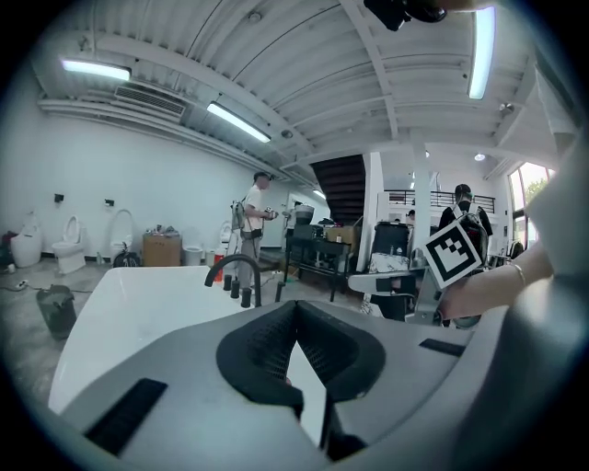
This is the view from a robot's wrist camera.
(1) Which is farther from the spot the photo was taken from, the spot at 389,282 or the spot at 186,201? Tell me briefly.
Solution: Farther: the spot at 186,201
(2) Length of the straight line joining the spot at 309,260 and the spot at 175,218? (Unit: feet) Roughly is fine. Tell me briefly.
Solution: roughly 12 feet
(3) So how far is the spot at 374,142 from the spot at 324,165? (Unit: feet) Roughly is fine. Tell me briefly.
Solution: Estimated: 6 feet.
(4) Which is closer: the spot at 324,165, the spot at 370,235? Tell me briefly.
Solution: The spot at 370,235, by the look of it.
